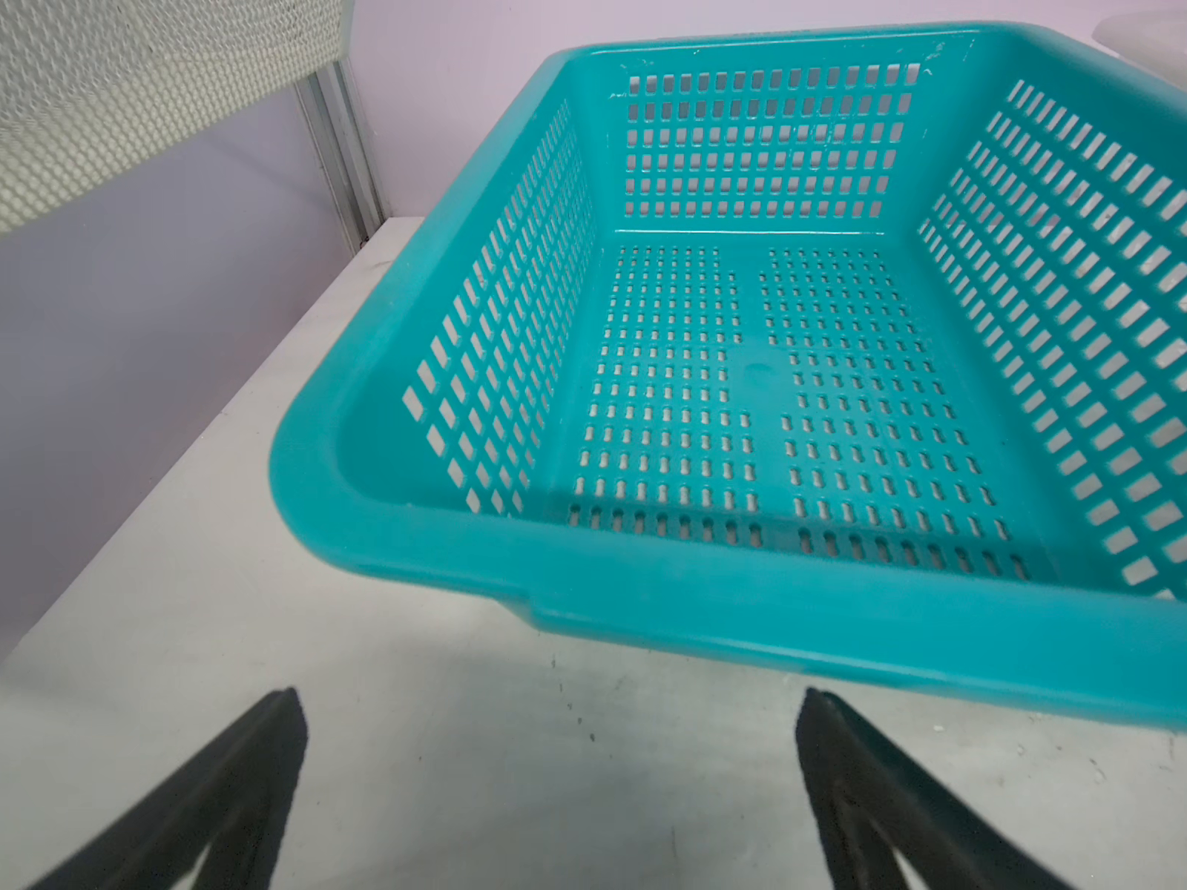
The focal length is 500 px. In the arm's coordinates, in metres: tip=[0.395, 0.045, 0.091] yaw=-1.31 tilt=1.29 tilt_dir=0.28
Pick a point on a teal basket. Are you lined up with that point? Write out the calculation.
Teal basket: pixel (801, 368)
Going straight down, the gripper lands at: (573, 827)
Error right in the picture ≈ 0.125 m
Error up in the picture ≈ 0.174 m
Picture right, in the arm's axes = (cos(yaw), sin(yaw)) = (cos(-1.31), sin(-1.31)) = (0.258, -0.966)
Picture up, in the arm's axes = (-sin(yaw), cos(yaw)) = (0.966, 0.258)
Move = error right * picture right + error up * picture up = 0.125 * (0.258, -0.966) + 0.174 * (0.966, 0.258) = (0.200, -0.076) m
Goal = tip + move = (0.395, 0.045) + (0.200, -0.076) = (0.595, -0.031) m
Distance to move = sqrt(0.200^2 + (-0.076)^2) = 0.214 m
Lined up (within 0.02 m)? 0.214 >= 0.02, so no
